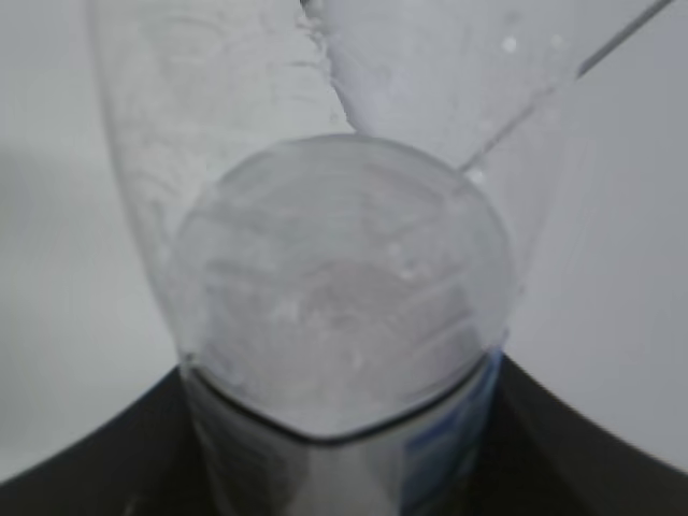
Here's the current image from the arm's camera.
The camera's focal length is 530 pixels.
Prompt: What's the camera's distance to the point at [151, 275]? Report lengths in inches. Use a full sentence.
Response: The estimated depth of the point at [151, 275] from the camera is 10.8 in.

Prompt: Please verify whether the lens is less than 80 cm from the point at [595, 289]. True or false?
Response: true

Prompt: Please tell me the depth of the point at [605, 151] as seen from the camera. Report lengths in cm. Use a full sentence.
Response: The range from the camera to the point at [605, 151] is 33.0 cm.

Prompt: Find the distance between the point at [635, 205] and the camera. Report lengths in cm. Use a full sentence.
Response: In this image, the depth of the point at [635, 205] is roughly 31.4 cm.

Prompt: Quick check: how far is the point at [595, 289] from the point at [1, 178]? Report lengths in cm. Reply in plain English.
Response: Straight-line distance, the point at [595, 289] to the point at [1, 178]: 33.4 cm.

